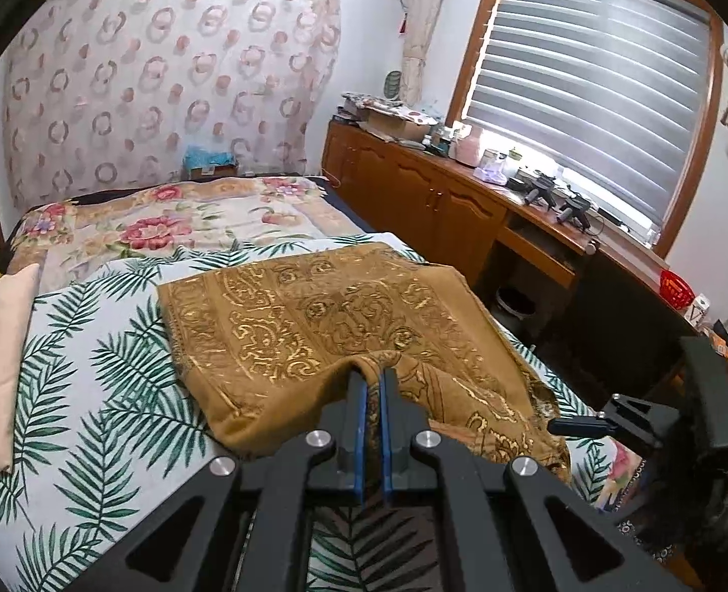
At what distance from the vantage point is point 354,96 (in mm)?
1766

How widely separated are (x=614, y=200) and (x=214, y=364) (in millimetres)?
1716

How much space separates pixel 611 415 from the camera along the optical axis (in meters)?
0.18

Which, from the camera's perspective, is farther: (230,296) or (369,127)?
(369,127)

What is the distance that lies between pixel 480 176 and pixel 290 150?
1320 millimetres

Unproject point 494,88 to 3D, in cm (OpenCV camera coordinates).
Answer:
(77.9, -125.9, 145.5)

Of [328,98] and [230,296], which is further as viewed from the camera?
[328,98]

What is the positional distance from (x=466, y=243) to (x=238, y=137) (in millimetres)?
1547

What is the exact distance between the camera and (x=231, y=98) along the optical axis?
1526 mm

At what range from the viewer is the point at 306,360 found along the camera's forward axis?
0.24 metres

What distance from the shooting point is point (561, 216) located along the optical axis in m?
1.13

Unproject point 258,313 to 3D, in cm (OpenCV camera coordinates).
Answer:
(-9.6, 1.6, 27.1)

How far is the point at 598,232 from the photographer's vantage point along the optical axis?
115.0cm

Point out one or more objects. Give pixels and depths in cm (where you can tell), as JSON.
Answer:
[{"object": "patterned curtain", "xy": [165, 78], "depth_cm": 118.8}, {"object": "red basket", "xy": [676, 289]}, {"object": "wooden cabinet run", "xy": [428, 198], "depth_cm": 150.9}, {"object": "palm-leaf bed cover", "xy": [84, 366]}]

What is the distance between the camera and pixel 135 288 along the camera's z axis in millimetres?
290

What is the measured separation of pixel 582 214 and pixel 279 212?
1291mm

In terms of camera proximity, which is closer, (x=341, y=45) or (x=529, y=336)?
(x=529, y=336)

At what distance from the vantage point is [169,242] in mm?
824
